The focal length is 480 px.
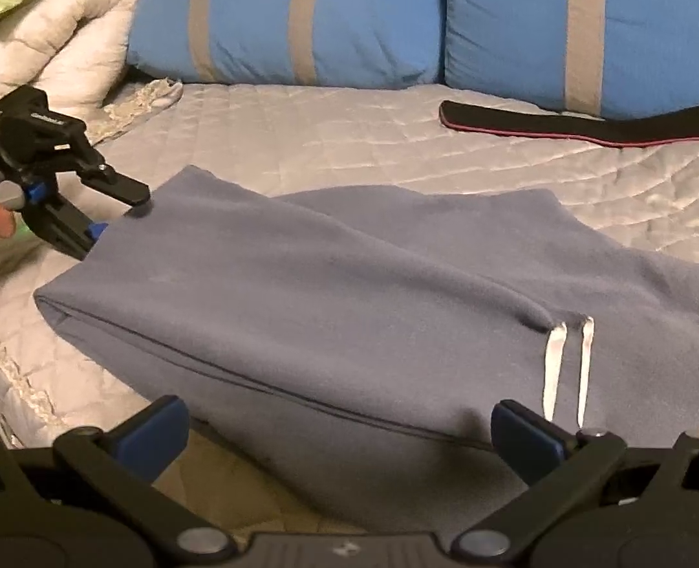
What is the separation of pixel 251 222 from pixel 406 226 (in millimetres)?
98

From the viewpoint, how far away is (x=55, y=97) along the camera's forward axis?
2.219 ft

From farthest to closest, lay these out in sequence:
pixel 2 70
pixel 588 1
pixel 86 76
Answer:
pixel 86 76, pixel 2 70, pixel 588 1

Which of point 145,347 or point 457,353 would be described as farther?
point 145,347

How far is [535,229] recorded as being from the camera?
0.285 m

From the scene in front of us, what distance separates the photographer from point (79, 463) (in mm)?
69

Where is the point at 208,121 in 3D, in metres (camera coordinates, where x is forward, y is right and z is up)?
(0.633, -0.199, 0.229)

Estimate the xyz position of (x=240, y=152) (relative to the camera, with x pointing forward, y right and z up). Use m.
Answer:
(0.505, -0.119, 0.144)

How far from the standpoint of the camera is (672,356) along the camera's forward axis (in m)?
0.189

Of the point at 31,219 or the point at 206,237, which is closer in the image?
the point at 206,237

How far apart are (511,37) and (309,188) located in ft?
1.051

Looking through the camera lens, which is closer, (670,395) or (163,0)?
(670,395)

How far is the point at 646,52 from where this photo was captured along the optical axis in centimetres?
40.5

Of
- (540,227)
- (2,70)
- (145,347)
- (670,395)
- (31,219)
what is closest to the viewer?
(670,395)

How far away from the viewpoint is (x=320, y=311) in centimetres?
24.5

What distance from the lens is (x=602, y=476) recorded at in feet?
0.227

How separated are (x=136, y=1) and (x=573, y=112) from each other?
0.786 metres

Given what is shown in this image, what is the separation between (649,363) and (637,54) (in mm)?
403

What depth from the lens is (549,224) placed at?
0.937 ft

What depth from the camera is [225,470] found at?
202 mm

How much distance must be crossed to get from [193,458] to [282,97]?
1.899 ft

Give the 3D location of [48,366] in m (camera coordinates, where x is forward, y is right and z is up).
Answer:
(0.276, -0.203, -0.055)

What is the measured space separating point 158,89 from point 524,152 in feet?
2.100
